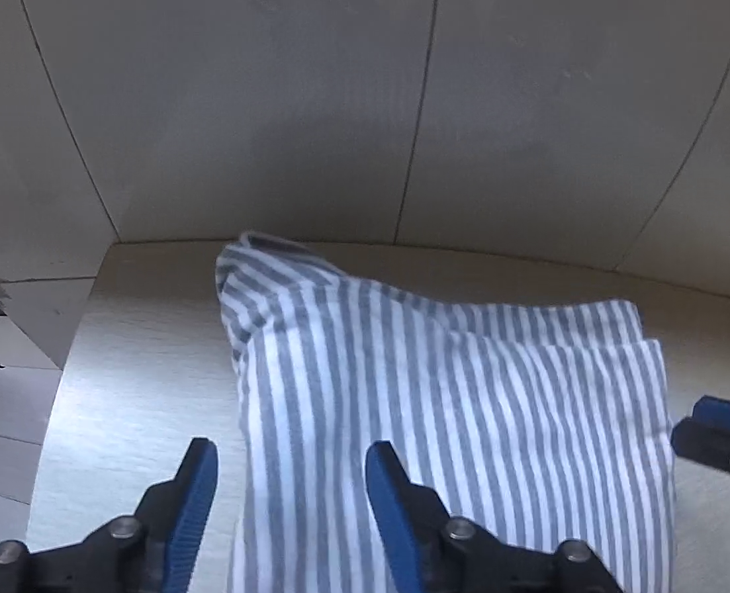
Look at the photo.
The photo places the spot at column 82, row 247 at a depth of 287 mm.
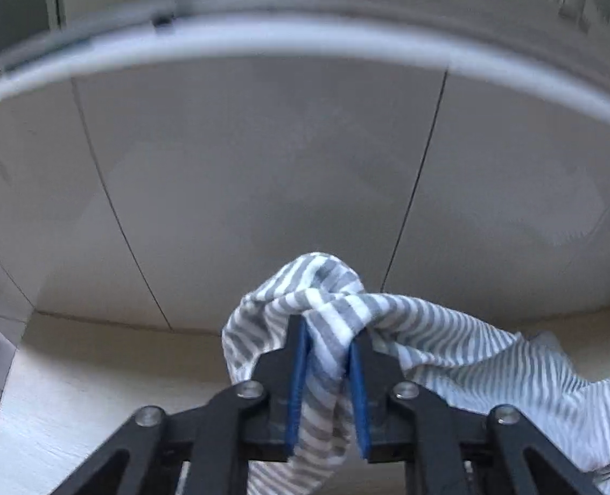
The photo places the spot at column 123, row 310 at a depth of 295 mm.
